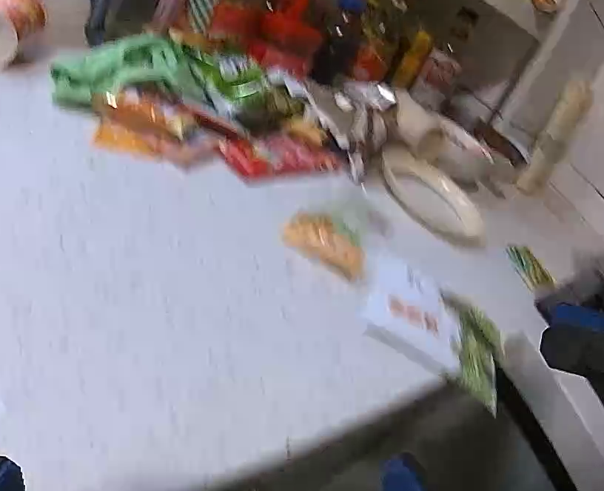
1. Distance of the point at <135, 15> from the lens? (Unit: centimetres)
roughly 48.9 cm
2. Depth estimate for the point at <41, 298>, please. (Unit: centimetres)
roughly 21.6 cm
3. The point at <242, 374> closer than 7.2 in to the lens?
no
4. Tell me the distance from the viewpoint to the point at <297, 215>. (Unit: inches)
roughly 14.8 in
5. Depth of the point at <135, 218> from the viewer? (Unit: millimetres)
roughly 297 mm
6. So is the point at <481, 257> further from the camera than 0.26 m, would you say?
yes
